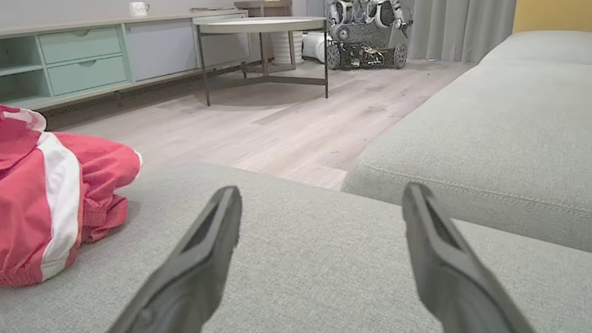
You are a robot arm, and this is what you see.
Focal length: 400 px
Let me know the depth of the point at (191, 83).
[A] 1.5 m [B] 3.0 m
B
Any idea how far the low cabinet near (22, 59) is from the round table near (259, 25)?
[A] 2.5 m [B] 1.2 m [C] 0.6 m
B
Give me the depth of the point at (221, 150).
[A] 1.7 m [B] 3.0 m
A
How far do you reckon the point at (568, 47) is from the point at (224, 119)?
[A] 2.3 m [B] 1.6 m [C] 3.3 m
B
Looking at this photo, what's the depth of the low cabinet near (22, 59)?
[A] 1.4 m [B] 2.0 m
B
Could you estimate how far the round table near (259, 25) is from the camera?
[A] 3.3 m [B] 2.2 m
B
